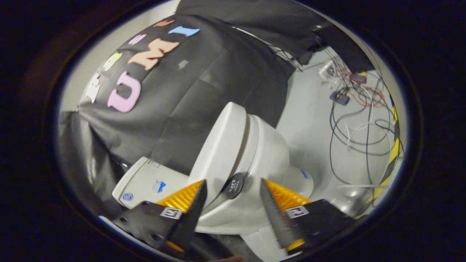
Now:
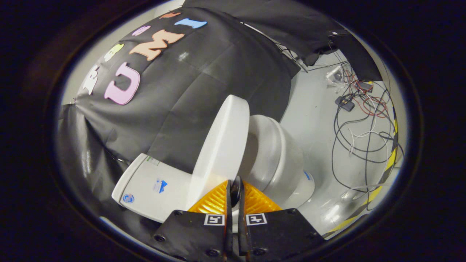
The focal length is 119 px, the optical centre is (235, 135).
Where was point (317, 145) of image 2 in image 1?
[314, 142]
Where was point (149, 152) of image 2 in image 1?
[151, 156]
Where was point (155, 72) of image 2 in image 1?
[154, 81]
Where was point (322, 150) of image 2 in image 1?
[320, 147]
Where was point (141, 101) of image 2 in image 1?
[142, 109]
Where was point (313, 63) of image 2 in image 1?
[307, 61]
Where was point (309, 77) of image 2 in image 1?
[304, 76]
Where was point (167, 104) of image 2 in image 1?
[167, 111]
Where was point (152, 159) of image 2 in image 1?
[153, 162]
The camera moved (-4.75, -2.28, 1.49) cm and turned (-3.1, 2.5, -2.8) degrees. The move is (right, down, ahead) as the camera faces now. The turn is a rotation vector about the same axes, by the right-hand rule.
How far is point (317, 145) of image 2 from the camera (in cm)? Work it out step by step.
Match in image 1: (314, 142)
Lens distortion: too large to triangulate
Depth ~ 51.0 cm
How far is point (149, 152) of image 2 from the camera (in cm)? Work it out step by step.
Match in image 1: (151, 156)
Lens distortion: too large to triangulate
Depth ~ 64.3 cm
